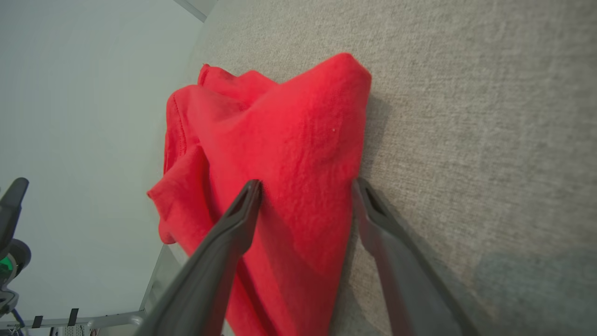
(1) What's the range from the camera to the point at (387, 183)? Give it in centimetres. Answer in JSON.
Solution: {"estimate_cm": 9.9}
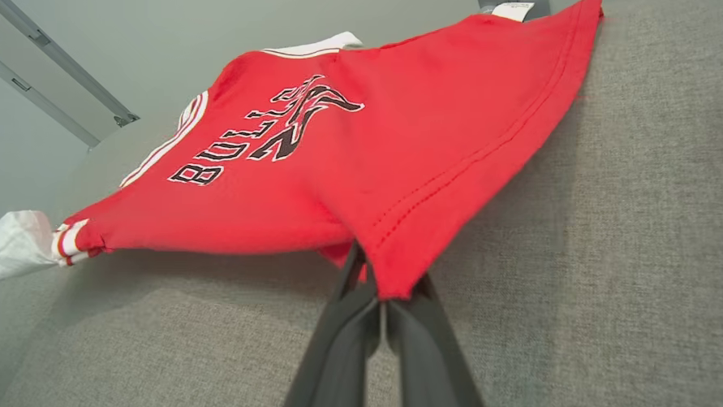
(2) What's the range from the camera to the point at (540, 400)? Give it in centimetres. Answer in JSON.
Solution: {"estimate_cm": 14.8}
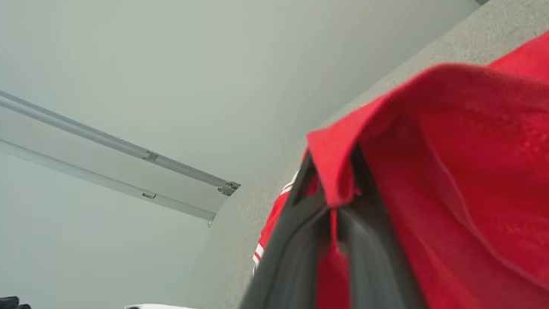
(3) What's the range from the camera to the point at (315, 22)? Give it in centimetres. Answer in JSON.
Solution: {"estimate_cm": 61.1}
